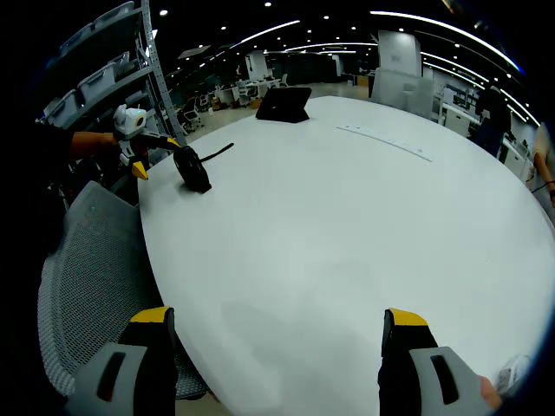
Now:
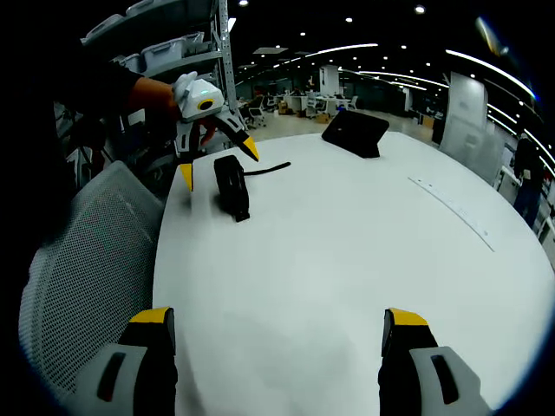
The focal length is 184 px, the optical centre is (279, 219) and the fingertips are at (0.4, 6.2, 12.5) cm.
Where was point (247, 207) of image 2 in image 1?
[208, 181]
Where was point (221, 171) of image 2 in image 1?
[181, 159]
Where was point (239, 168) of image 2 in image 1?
[194, 153]
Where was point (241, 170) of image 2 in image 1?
[196, 155]
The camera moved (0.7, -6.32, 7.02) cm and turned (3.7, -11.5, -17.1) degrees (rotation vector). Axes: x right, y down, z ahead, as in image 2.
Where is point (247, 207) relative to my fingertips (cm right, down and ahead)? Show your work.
Same point in image 1: (208, 181)
Lens distortion: too large to triangulate
Depth by eye ~ 30.0 cm
Right of the camera ~ -5.4 cm
Down from the camera ~ -1.9 cm
From the fingertips = (right, down, depth) - fingertips = (-5.4, -1.9, 30.0) - (0.4, 6.2, 12.5) = (-5.8, -8.1, 17.5) cm
Is that point where the fingertips would close? no
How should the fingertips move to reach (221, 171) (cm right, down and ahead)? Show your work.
Same point in image 1: (181, 159)
Lens distortion: too large to triangulate
Depth by eye ~ 30.1 cm
Right of the camera ~ -10.1 cm
Down from the camera ~ -8.4 cm
From the fingertips = (right, down, depth) - fingertips = (-10.1, -8.4, 30.1) - (0.4, 6.2, 12.5) = (-10.5, -14.6, 17.6) cm
Is that point where the fingertips would close? no
